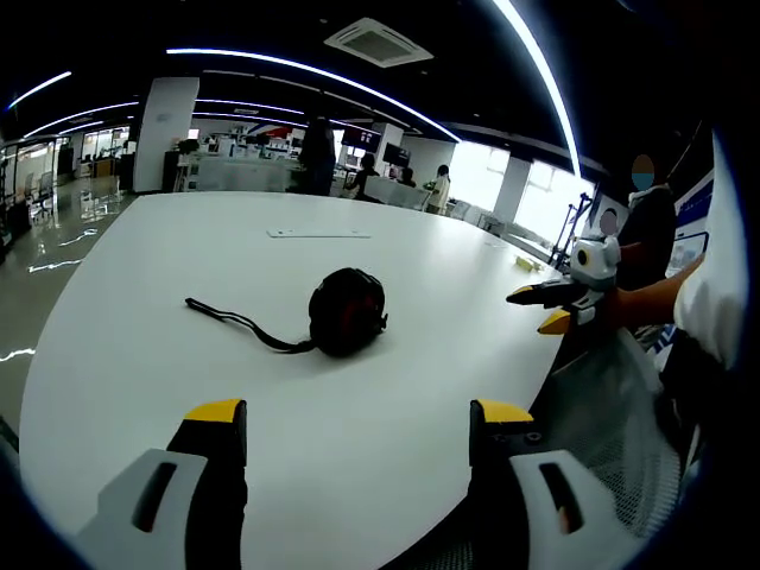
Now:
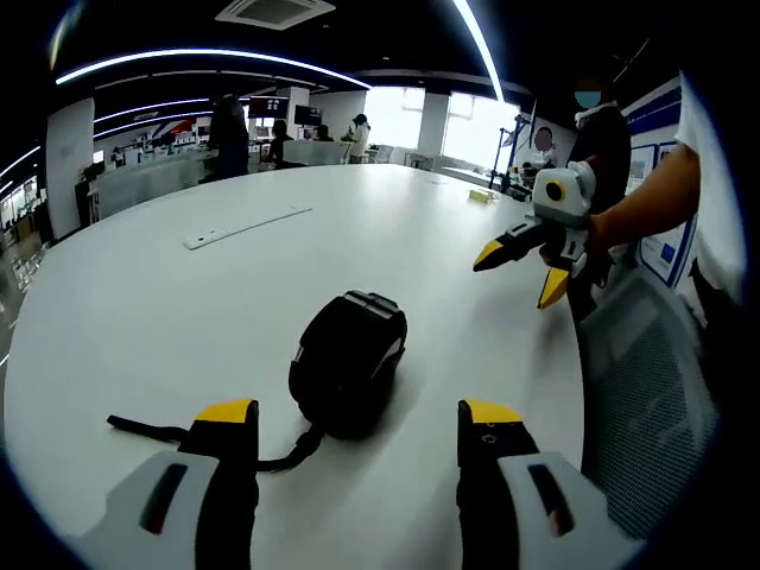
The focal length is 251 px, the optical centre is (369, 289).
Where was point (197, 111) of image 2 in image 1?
[295, 121]
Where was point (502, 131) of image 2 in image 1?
[571, 207]
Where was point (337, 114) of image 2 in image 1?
[425, 161]
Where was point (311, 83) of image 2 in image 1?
[406, 124]
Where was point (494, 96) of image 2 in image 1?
[572, 171]
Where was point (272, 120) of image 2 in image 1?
[363, 152]
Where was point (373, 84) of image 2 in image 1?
[462, 138]
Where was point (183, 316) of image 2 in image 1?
[260, 270]
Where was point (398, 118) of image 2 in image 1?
[480, 177]
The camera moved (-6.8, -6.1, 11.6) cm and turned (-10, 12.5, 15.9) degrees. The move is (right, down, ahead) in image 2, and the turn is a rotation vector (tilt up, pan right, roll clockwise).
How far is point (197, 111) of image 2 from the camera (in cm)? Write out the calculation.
Same point in image 1: (295, 121)
Lens distortion: too large to triangulate
Estimated depth ≈ 398.7 cm
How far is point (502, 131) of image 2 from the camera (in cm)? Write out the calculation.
Same point in image 1: (571, 207)
Lens distortion: too large to triangulate
Estimated depth ≈ 225.7 cm
